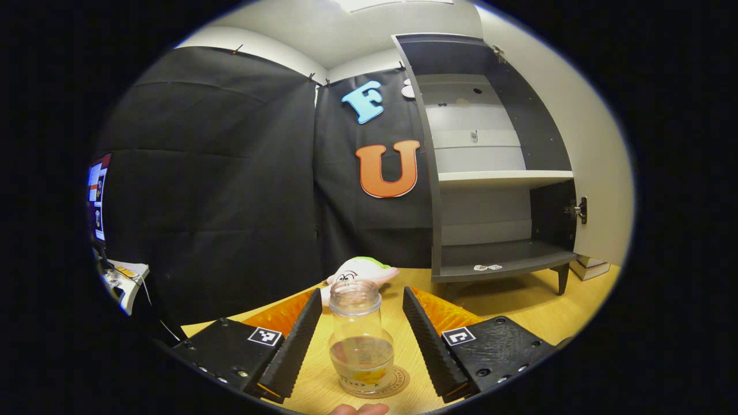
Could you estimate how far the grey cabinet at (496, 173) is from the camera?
0.254 metres.
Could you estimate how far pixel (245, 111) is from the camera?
0.589 metres.
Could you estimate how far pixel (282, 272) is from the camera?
0.739 metres.
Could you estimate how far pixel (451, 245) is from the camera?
0.518 metres.
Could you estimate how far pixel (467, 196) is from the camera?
0.497 metres.
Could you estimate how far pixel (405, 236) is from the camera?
0.731 metres.
